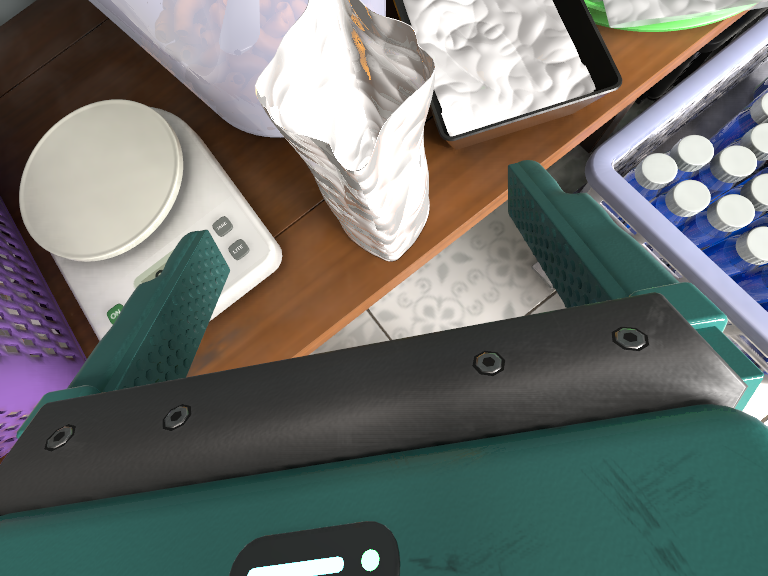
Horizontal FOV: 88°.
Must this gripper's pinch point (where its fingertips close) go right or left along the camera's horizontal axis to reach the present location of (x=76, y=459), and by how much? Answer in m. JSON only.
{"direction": "left", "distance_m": 0.039}

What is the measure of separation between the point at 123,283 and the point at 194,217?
6.7 cm

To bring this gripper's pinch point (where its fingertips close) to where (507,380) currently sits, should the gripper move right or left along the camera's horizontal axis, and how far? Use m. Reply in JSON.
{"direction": "right", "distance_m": 0.027}

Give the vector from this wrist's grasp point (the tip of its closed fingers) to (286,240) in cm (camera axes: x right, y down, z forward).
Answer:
(-6.3, -1.0, 14.6)

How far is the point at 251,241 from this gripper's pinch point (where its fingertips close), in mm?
149

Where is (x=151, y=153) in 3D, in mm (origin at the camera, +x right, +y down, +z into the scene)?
(-166, -96, 284)

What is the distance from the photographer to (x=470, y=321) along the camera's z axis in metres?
0.681

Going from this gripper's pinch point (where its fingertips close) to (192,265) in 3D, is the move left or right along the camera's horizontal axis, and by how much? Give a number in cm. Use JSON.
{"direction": "left", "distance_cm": 5.4}

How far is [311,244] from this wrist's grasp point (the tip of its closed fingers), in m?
0.149

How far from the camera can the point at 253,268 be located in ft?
0.888

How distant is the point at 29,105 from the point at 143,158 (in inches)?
6.84

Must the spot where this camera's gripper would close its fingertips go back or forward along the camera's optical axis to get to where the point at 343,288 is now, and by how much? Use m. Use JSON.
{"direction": "forward", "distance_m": 0.133}

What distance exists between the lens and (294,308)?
0.284 meters

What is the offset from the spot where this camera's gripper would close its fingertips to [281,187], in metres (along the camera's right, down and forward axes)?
(-0.069, -0.052, 0.156)

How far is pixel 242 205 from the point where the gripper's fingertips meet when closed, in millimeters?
164

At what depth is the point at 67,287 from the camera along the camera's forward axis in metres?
0.310

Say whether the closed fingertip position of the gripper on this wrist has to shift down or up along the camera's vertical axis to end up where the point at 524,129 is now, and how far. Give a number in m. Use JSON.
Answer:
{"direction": "up", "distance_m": 0.091}

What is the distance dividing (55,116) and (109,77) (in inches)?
2.27

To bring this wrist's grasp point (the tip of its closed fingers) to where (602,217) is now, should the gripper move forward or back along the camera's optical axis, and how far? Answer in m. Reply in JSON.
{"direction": "back", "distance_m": 0.047}

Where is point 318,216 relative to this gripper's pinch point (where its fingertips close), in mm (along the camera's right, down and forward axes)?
(-40, -28, 147)
